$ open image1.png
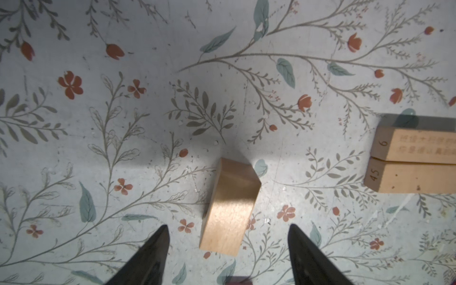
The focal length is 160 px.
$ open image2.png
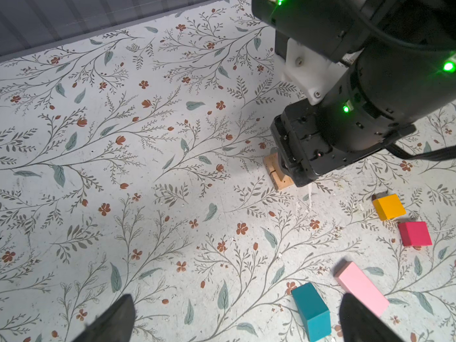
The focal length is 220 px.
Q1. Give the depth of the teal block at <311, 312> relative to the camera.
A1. Approximately 255 mm

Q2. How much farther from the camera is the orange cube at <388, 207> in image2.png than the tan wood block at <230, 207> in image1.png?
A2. 199 mm

